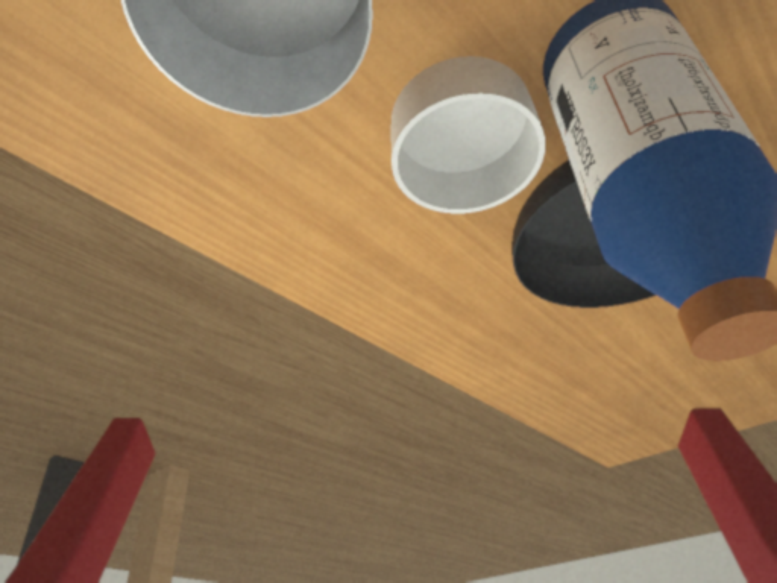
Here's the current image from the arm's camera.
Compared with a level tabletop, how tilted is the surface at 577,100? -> 90 deg
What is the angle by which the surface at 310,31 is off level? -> 0 deg
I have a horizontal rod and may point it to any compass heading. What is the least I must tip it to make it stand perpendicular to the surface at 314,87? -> 0 deg
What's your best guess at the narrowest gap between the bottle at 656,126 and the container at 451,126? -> 0.7 cm
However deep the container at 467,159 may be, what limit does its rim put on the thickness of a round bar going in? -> 7.0 cm
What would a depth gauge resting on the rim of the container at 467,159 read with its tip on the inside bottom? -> 2.9 cm
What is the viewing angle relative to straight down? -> 54 deg
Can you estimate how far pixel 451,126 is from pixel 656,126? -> 12.1 cm
